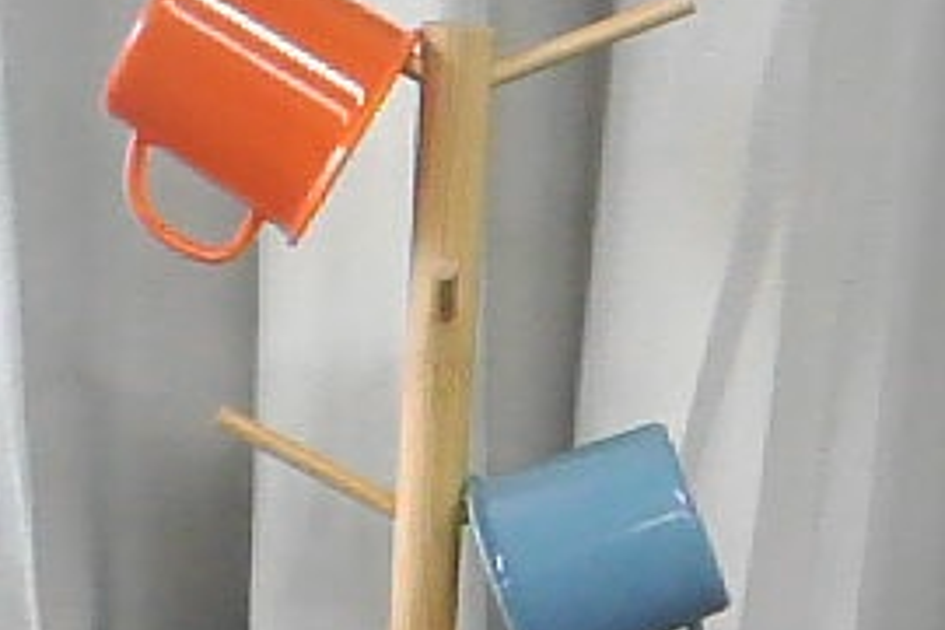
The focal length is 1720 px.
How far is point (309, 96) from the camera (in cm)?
47.5
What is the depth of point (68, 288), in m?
0.691
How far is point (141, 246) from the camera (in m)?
0.709
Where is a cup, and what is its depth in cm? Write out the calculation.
Pixel: (593, 540)
Opposite edges: (501, 608), (707, 539)
Size in pixels = sqrt((707 - 501)^2 + (608 - 539)^2) = 217 px
Real size: about 6.7 cm
Distance from the camera = focal length * real size / size in pixels = 1720 * 6.7 / 217 = 53.1 cm
